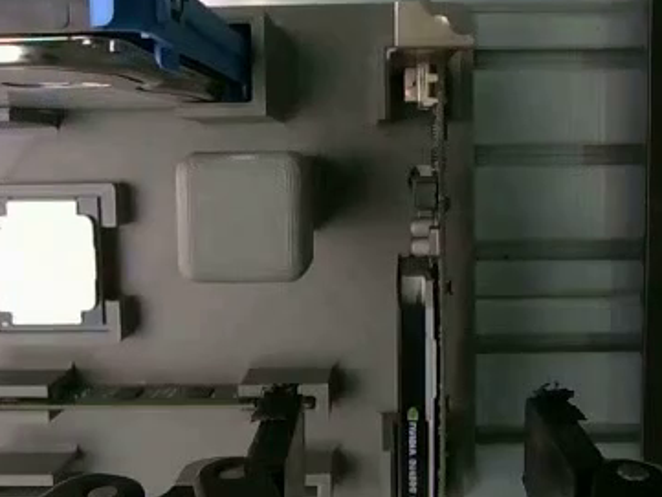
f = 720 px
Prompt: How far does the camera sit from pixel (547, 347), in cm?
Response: 30.4 cm

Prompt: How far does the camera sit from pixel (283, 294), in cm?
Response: 30.5 cm

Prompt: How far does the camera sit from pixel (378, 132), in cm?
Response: 29.3 cm

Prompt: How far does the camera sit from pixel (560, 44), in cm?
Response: 28.7 cm

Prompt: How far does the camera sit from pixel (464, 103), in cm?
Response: 28.8 cm

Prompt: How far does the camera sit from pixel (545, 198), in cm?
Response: 29.6 cm

